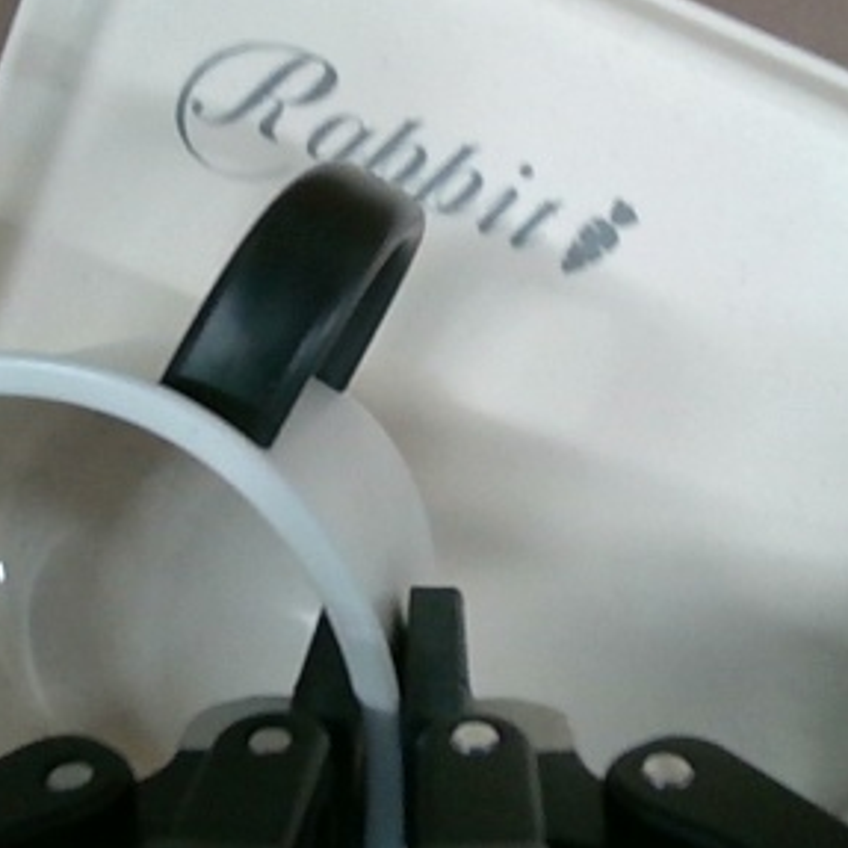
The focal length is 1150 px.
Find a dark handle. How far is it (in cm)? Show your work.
Pixel: (291, 314)
Endpoints: (227, 421), (376, 179)
Apparent size = √((376 - 227)² + (421 - 179)²) = 284 px
Physical size ≈ 3.7 cm
Distance from the camera = focal length × physical size / apparent size = 1150 × 3.7 / 284 = 15.0 cm
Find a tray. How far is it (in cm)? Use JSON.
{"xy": [757, 367], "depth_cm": 20.9}
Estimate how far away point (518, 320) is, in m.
0.21
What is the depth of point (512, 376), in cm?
21.3
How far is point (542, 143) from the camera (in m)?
0.21
